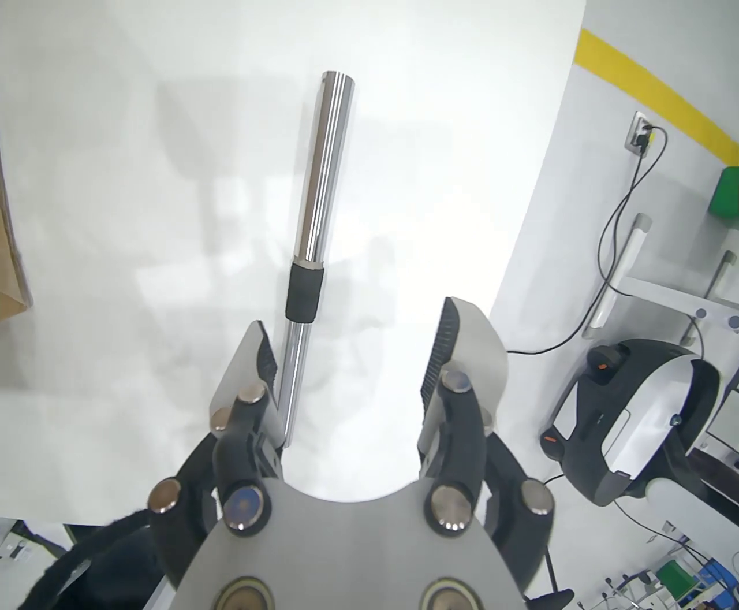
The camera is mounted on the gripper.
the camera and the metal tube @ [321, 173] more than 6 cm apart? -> Yep
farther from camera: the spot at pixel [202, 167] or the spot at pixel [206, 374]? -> spot at pixel [206, 374]
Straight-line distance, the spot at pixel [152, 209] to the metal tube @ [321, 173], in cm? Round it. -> 9
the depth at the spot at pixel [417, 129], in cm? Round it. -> 15
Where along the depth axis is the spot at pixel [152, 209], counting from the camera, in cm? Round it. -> 14
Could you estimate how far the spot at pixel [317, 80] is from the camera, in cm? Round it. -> 13
